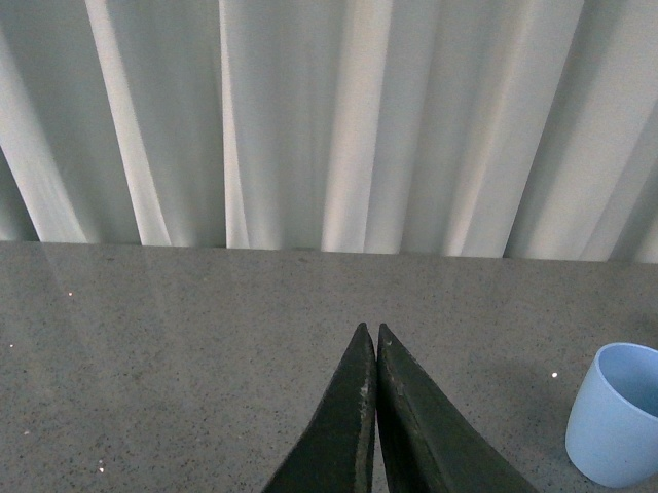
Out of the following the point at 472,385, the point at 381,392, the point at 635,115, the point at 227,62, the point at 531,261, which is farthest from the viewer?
the point at 531,261

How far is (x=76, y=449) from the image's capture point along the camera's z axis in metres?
0.346

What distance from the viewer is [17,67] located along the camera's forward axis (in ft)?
1.577

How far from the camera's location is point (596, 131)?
1.694ft

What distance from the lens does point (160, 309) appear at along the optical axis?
0.505m

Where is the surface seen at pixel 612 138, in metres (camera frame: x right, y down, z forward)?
(0.359, -0.145, 0.514)

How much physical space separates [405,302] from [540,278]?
21.7 cm

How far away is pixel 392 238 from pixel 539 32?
1.025 feet

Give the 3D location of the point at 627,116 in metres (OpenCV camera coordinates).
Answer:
(0.365, -0.166, 0.496)

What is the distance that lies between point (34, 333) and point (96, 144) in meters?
0.265

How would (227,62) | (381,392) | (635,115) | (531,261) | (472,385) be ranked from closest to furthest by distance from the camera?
1. (381,392)
2. (472,385)
3. (227,62)
4. (635,115)
5. (531,261)

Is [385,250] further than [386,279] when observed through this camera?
Yes

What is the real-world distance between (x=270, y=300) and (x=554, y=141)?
0.431 meters

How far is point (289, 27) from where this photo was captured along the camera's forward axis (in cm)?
47.2

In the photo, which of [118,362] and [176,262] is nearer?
[118,362]

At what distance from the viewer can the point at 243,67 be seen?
0.468m

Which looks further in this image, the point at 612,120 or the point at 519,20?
the point at 612,120

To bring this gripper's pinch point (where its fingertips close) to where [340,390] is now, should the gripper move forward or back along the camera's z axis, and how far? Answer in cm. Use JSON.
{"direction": "back", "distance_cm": 2.8}

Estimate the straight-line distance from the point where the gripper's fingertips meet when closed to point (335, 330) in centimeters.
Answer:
39.0

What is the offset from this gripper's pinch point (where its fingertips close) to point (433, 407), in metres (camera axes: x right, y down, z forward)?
(0.009, 0.005, -0.032)

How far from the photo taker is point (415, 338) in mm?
478

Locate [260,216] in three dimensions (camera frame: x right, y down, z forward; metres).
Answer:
(-0.098, -0.053, 0.595)

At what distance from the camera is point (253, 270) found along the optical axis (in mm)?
584

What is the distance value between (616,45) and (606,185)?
0.581 ft

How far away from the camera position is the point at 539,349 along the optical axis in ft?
1.542

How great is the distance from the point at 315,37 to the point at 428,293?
0.351 metres

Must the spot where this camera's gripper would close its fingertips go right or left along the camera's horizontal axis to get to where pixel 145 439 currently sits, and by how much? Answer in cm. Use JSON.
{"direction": "left", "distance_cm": 16.9}
